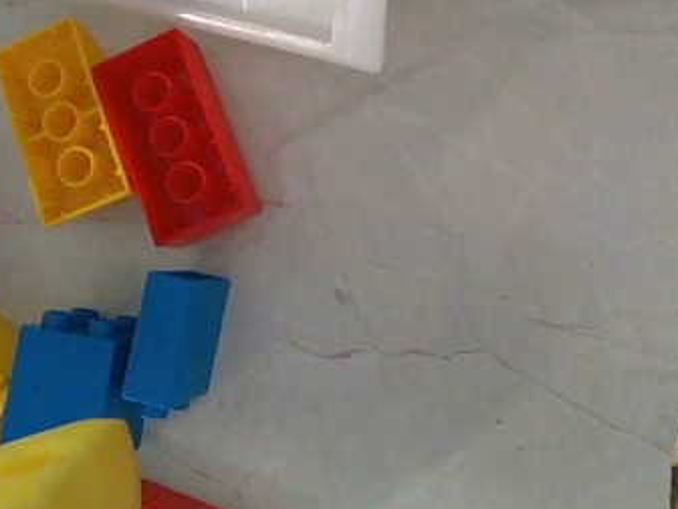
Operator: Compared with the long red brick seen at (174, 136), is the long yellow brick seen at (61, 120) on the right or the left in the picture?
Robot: left
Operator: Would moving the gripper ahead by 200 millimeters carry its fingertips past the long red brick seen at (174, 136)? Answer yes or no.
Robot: yes
